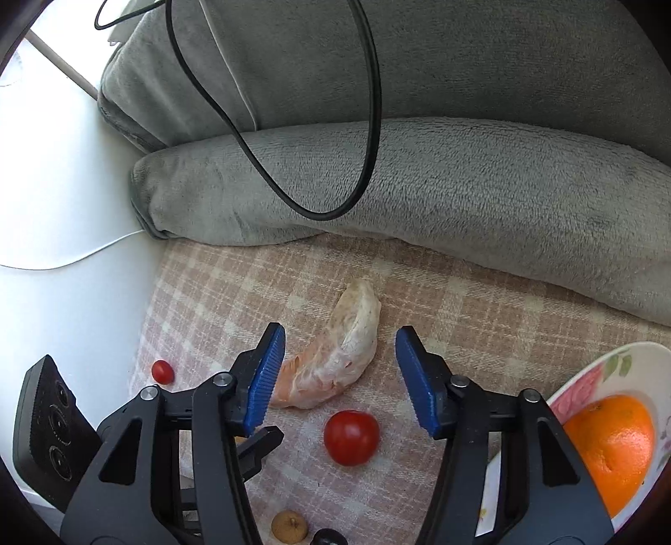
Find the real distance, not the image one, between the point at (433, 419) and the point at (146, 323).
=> 13.0 inches
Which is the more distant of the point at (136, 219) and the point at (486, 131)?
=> The point at (136, 219)
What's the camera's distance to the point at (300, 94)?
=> 4.9 inches
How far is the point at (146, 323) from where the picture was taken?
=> 10.0 inches
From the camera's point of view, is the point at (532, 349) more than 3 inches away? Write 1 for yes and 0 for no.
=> 1
